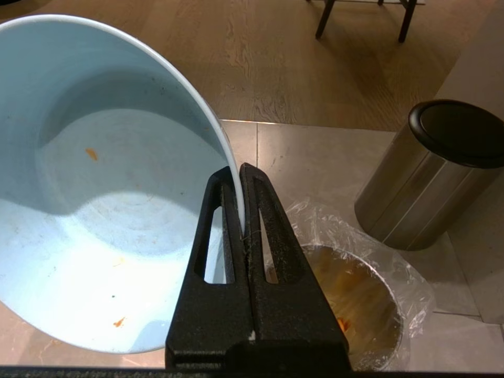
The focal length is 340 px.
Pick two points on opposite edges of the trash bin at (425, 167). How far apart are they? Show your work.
True size ≈ 21.2 cm
Opposite edges: (394, 137), (466, 207)
Apparent size = √((466 − 394)² + (207 − 137)²) = 100 px
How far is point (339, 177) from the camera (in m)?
1.020
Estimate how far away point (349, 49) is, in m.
1.540
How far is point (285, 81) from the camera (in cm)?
135.8
